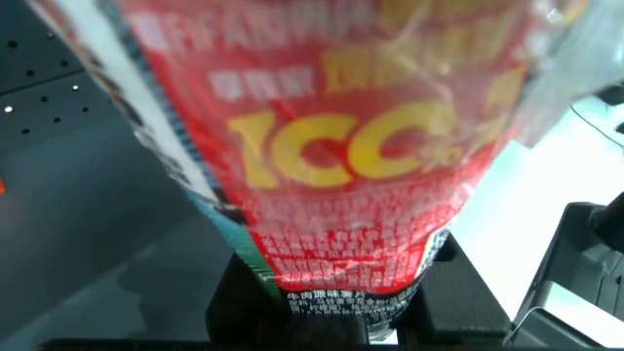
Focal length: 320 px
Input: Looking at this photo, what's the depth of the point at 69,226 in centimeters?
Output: 25.7 centimeters
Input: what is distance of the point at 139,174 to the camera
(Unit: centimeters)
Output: 29.8 centimeters
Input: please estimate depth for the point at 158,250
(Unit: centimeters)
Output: 26.0 centimeters
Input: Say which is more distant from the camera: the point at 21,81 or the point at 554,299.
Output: the point at 554,299
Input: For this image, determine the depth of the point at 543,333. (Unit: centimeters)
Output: 35.1 centimeters
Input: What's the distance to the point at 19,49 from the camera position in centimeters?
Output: 24.3 centimeters
